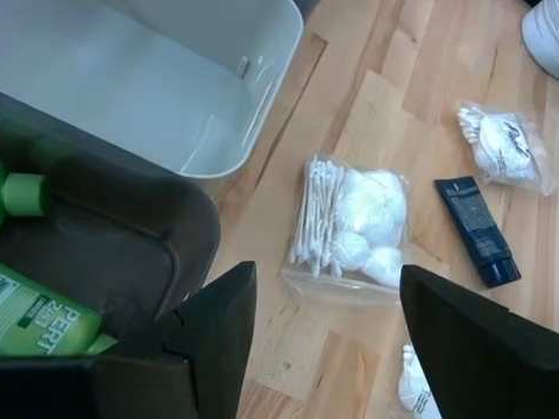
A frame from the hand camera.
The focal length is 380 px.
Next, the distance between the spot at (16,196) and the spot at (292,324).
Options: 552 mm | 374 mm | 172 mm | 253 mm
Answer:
172 mm
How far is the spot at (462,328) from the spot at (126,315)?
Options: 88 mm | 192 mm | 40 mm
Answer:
192 mm
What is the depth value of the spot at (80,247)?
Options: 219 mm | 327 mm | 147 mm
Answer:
219 mm
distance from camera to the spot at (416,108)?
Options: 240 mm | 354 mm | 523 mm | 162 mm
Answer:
354 mm
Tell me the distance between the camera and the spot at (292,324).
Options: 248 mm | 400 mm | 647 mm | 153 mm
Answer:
248 mm
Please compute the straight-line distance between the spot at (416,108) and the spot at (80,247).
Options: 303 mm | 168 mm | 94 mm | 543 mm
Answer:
303 mm
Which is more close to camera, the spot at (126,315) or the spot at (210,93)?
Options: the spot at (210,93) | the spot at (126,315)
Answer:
the spot at (126,315)
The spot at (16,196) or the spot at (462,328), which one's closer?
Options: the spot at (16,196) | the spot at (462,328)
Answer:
the spot at (462,328)
